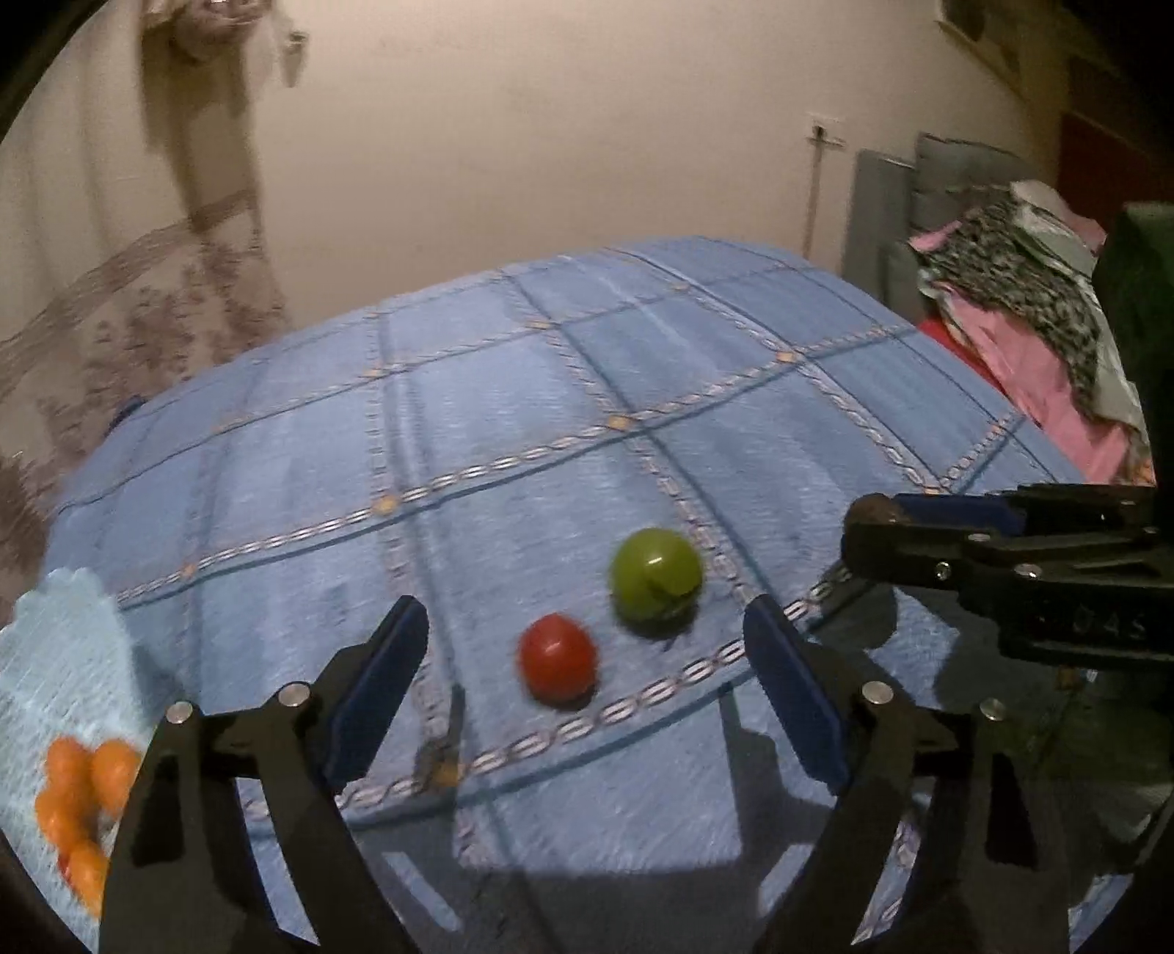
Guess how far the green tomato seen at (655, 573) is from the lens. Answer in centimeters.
About 14.6 cm
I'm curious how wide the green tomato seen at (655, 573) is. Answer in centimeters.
About 3.3 cm
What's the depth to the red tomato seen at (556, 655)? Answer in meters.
About 0.133 m
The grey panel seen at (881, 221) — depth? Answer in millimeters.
About 1037 mm
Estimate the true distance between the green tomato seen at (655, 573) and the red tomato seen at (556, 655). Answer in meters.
About 0.042 m
